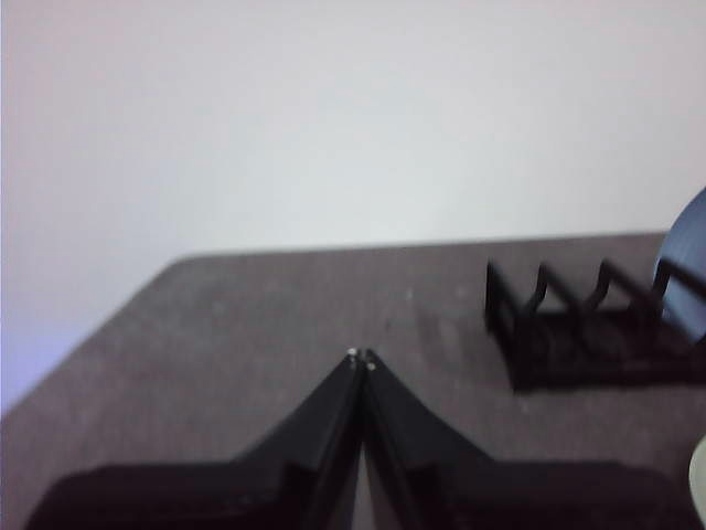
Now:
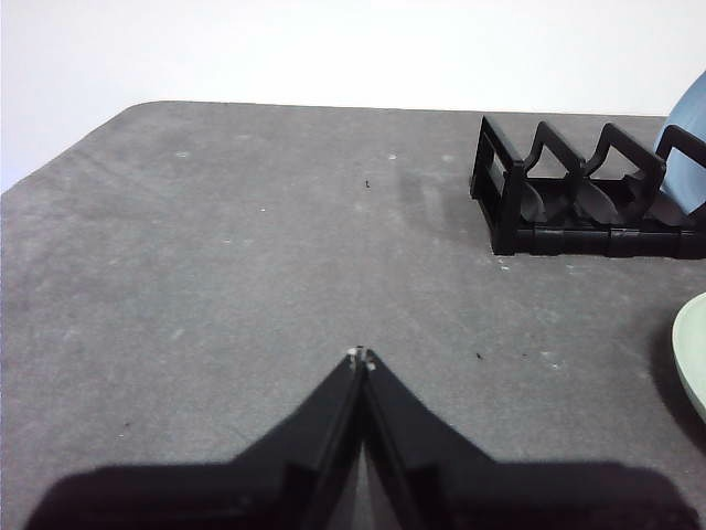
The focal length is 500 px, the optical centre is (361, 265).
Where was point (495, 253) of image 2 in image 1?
[514, 392]
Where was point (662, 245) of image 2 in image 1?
[674, 375]
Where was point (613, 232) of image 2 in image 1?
[624, 366]
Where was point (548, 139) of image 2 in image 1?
[551, 280]
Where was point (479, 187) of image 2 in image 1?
[492, 323]
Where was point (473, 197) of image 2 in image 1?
[488, 332]
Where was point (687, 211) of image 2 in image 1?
[694, 338]
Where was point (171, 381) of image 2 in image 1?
out of view
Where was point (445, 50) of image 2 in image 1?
[448, 192]
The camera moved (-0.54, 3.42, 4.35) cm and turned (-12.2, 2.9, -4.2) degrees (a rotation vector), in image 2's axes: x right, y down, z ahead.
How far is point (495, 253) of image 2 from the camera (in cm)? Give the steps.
Match in image 1: (514, 392)
Lens distortion: small
Corrected for the turn = (514, 392) rotated by (12.2, -2.9, 4.2) degrees = (477, 291)
Disparity in y = 291 − 253 = 38 px
Pixels from centre = 291 − 265 = 26 px
Depth = (focal length × move down − pixels from centre × move ahead) ÷ disparity = (500 × 3.42 − 26 × 4.35) ÷ 38 = (1710 − 113.1) ÷ 38 = 1596.9 ÷ 38 = 42.0 cm
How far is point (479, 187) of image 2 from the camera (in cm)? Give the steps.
Match in image 1: (492, 323)
Lens distortion: small
Corrected for the turn = (492, 323) rotated by (12.2, -2.9, 4.2) degrees = (464, 225)
Disparity in y = 225 − 187 = 38 px
Pixels from centre = 225 − 265 = -40 px
Depth = (focal length × move down − pixels from centre × move ahead) ÷ disparity = (500 × 3.42 − (-40) × 4.35) ÷ 38 = (1710 − (-174)) ÷ 38 = 1884 ÷ 38 = 49.6 cm
